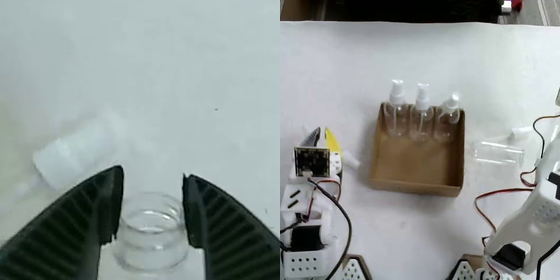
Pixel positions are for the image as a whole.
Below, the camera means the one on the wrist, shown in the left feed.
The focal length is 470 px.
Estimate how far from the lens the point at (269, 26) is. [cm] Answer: 24.0 centimeters.
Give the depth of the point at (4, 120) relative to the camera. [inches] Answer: 9.8 inches.
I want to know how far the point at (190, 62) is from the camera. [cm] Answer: 24.3 centimeters.
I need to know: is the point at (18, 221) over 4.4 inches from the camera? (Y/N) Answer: Y.
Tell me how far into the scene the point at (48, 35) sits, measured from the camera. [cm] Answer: 24.4 centimeters.
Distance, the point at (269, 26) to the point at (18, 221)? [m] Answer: 0.165 meters.
